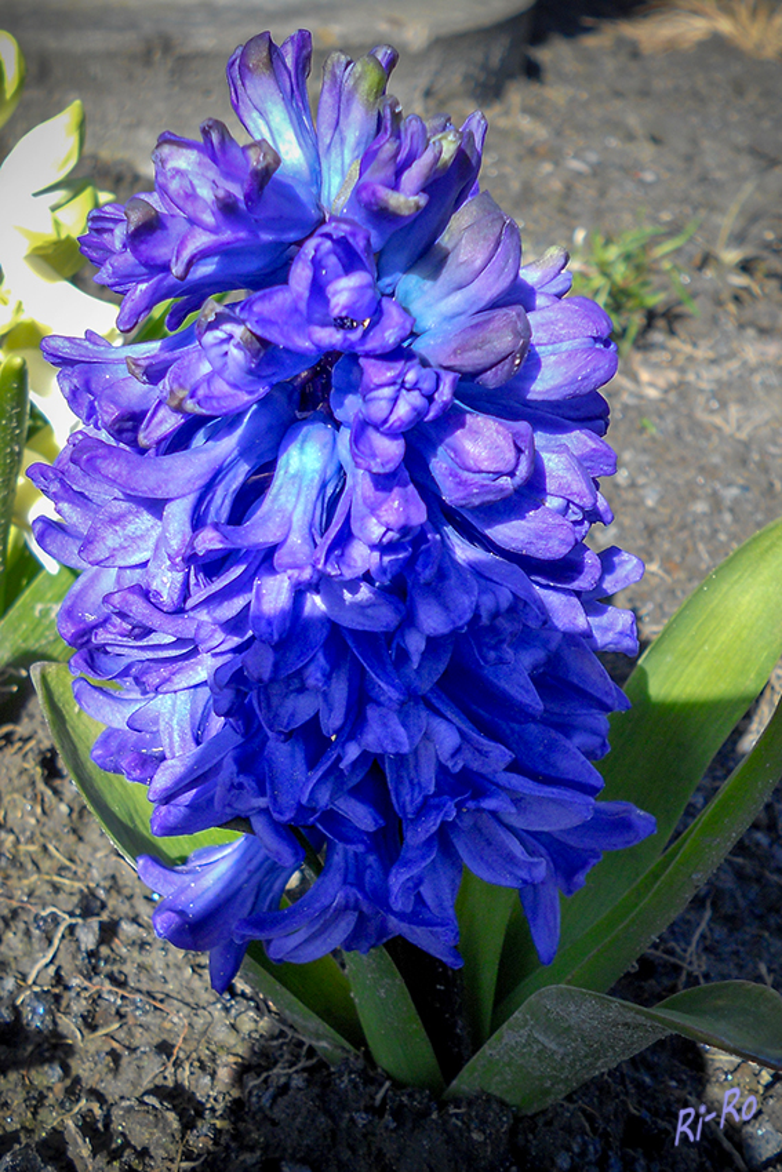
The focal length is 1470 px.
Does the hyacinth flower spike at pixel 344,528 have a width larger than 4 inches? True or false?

False.

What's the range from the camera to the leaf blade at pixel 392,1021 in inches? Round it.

10

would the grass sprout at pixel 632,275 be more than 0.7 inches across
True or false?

True.

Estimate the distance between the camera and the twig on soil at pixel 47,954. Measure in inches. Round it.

12

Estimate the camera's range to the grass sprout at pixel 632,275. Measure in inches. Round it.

19

